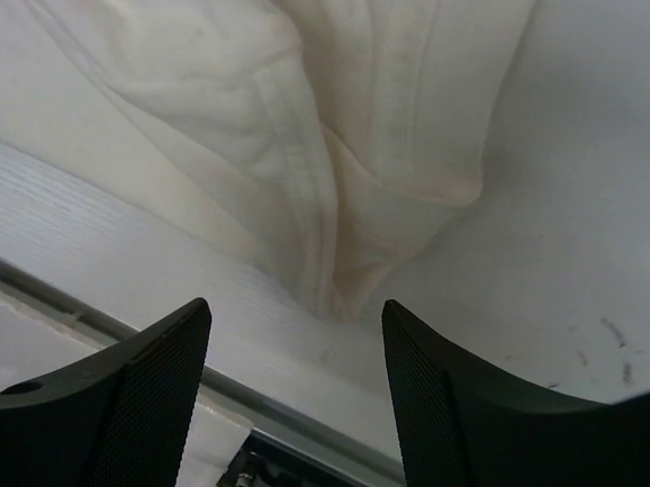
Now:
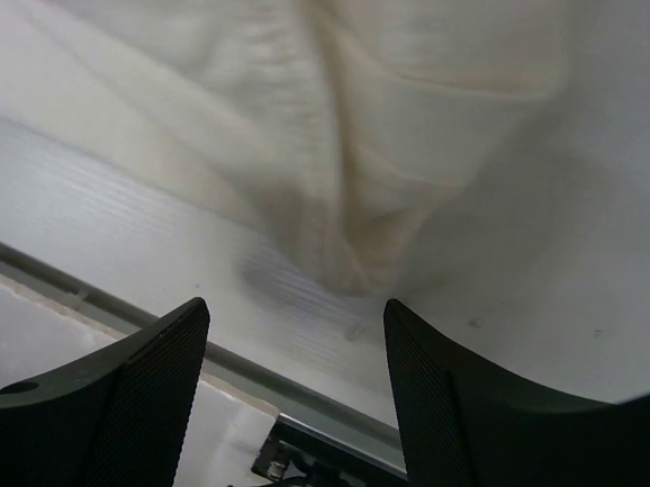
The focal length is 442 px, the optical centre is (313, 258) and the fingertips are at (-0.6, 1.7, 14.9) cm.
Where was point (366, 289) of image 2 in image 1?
[343, 319]
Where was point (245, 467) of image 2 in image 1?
[211, 481]
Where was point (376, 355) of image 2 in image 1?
[345, 376]
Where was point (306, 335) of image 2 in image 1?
[285, 356]
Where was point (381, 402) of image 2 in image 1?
[349, 417]
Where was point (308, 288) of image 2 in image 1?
[290, 317]
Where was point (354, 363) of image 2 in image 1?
[326, 382]
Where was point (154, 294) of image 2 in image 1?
[149, 315]
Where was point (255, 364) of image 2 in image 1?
[234, 381]
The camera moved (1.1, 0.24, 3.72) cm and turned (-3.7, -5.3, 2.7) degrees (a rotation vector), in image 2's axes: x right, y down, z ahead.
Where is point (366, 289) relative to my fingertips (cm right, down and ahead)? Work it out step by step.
Match in image 1: (343, 319)
Lens distortion: small, but the shift is too small to rely on once the turn is undone
Depth ≈ 14.2 cm
Right of the camera = (x − centre x) × depth ÷ focal length = (366 − 313) × 14.2 ÷ 442 = 1.7 cm
Down from the camera = (y − centre y) × depth ÷ focal length = (289 − 258) × 14.2 ÷ 442 = 1.0 cm
Offset = (right, down, depth) − fingertips = (1.7, 1.0, 14.2) − (-0.6, 1.7, 14.9) = (2.3, -0.7, -0.7) cm
Would closing now pinch that exact spot? maybe
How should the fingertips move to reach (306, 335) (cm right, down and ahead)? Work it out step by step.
Match in image 1: (285, 356)
Lens distortion: small
With the camera's turn undone = (285, 356) rotated by (3.7, 5.3, -2.7) degrees = (330, 327)
Shift in x = 330 − 306 = 24 px
Pixels from centre = 330 − 313 = 17 px
Depth = (focal length × move right − pixels from centre × move ahead) ÷ shift = (442 × 1.1 − 17 × 3.72) ÷ 24 = (486.2 − 63.24) ÷ 24 = 422.96 ÷ 24 = 17.6 cm
Right of the camera = (x − centre x) × depth ÷ focal length = (306 − 313) × 17.6 ÷ 442 = -0.3 cm
Down from the camera = (y − centre y) × depth ÷ focal length = (335 − 258) × 17.6 ÷ 442 = 3.1 cm
Offset = (right, down, depth) − fingertips = (-0.3, 3.1, 17.6) − (-0.6, 1.7, 14.9) = (0.3, 1.4, 2.7) cm
Would closing now pinch that exact spot? no
